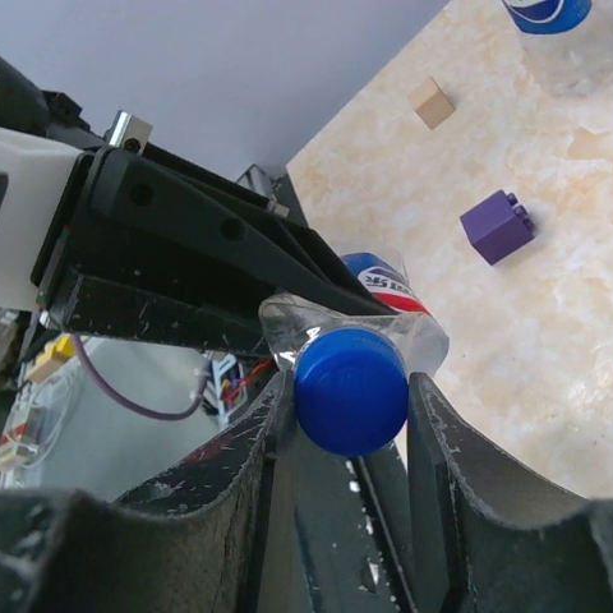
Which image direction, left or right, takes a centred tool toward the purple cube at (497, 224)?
right
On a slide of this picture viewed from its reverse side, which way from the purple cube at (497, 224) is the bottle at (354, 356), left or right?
right
